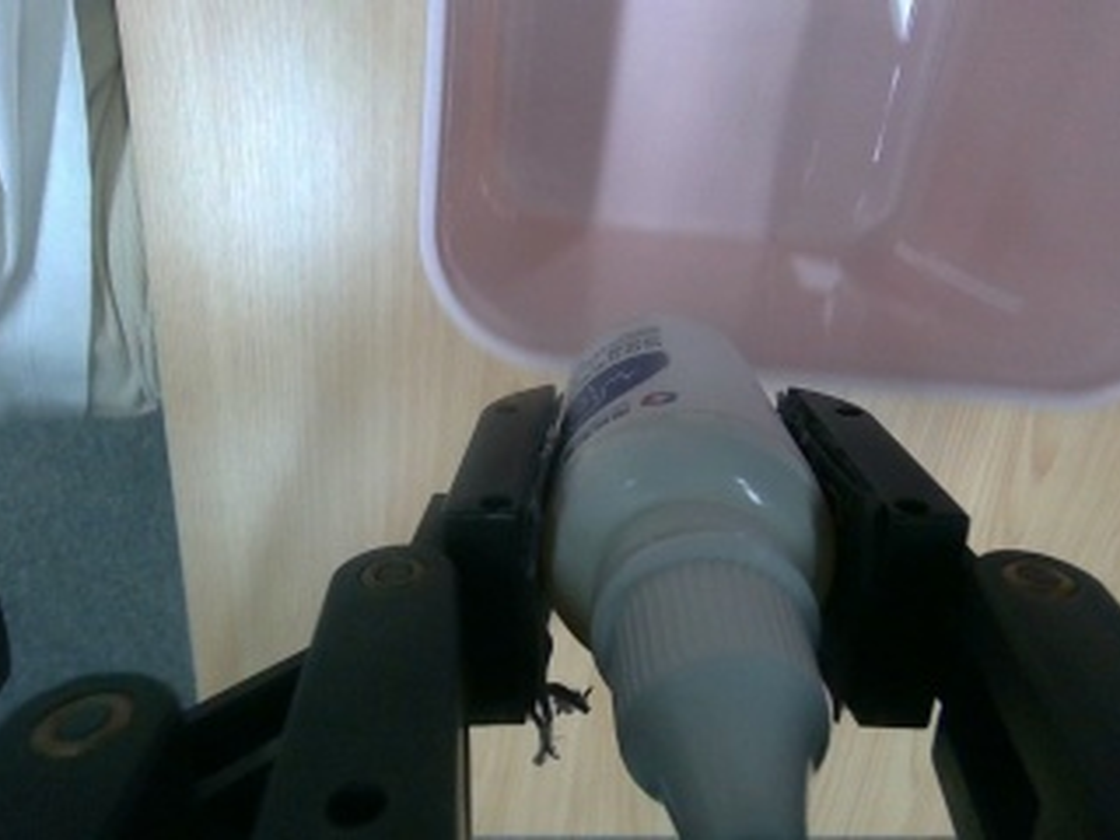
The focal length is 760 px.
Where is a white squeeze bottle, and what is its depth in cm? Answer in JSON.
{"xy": [691, 530], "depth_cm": 7.1}
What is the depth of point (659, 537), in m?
0.071
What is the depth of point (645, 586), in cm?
6.8
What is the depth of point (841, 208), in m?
0.265
